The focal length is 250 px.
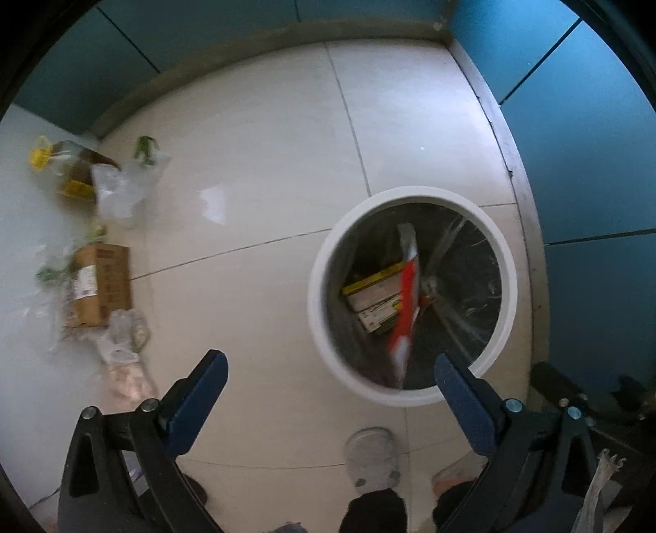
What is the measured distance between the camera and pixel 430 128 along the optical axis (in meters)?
0.452

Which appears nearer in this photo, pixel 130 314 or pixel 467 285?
pixel 467 285

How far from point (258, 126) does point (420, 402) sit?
59.6cm

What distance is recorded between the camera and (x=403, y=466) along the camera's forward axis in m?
0.474

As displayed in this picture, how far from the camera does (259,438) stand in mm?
489

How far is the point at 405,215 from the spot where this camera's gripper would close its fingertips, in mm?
212

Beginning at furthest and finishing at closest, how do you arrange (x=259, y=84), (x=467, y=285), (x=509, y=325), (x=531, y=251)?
(x=259, y=84)
(x=531, y=251)
(x=467, y=285)
(x=509, y=325)

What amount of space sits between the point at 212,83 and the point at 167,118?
6.30 inches

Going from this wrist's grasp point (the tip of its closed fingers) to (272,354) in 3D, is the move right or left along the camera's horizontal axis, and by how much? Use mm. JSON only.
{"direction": "left", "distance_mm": 108}

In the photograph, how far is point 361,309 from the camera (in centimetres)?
38.6

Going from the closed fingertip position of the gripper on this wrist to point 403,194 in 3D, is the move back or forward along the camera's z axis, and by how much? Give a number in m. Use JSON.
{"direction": "forward", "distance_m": 0.114}

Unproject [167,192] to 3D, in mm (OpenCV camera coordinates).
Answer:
(-383, -203, 489)

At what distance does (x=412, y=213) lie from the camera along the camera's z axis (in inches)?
11.11

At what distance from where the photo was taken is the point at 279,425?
486mm

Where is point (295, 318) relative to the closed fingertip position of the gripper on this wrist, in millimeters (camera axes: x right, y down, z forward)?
(-58, 50, 349)

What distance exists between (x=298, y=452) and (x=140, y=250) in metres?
0.634

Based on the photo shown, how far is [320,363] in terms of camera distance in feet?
1.569

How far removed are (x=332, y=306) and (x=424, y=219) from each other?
0.157 metres

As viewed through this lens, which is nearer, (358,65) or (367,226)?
(367,226)

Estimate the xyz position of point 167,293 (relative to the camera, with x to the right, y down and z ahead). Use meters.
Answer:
(-0.368, 0.042, 0.492)

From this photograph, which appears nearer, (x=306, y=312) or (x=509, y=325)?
(x=509, y=325)

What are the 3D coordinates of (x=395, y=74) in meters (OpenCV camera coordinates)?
(0.176, -0.506, 0.452)

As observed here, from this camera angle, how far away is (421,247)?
1.112 feet

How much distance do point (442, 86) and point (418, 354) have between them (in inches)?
24.92

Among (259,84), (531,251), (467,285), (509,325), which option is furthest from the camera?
(259,84)

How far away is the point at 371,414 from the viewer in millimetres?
476

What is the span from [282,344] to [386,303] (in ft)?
0.752
